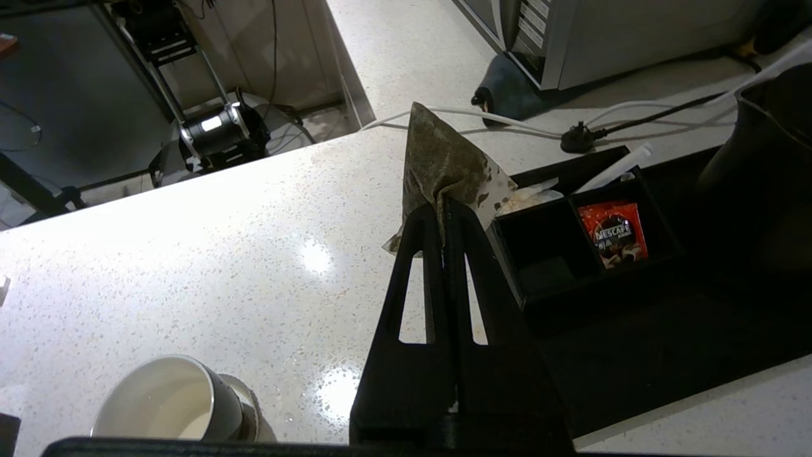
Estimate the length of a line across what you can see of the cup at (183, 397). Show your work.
Real span ≈ 11.4 cm
Endpoints: (109, 395), (253, 400)
Span in the image = √((253 - 109)² + (400 - 395)²) = 144 px
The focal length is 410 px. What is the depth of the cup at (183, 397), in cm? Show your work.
Distance from the camera = focal length · real span / span in the image = 410 · 11.4 / 144 = 32.5 cm
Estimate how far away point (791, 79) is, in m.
0.311
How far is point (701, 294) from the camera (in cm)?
40.1
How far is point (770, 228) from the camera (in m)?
0.342
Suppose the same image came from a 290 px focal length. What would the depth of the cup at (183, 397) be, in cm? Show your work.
Distance from the camera = focal length · real span / span in the image = 290 · 11.4 / 144 = 23.0 cm
